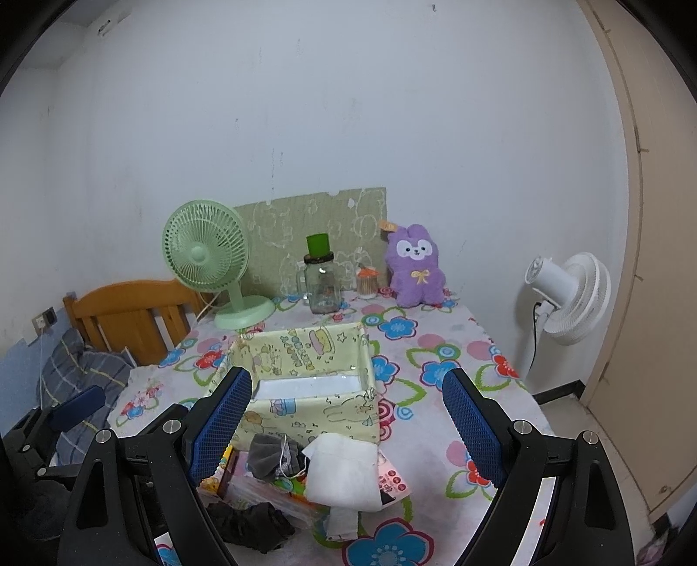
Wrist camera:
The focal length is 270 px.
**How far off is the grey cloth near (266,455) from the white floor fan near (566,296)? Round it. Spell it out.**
seventy-nine centimetres

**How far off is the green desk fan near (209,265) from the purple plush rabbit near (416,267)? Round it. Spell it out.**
forty-seven centimetres

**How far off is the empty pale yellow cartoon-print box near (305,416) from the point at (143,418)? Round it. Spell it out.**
thirty-four centimetres

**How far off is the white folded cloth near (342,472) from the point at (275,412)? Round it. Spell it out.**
nine centimetres

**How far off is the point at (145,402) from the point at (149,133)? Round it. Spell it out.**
eighty centimetres

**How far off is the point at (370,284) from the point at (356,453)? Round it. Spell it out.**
forty-nine centimetres

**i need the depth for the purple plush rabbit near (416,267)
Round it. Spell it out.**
sixty-two centimetres

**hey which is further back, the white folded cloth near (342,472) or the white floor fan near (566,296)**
the white floor fan

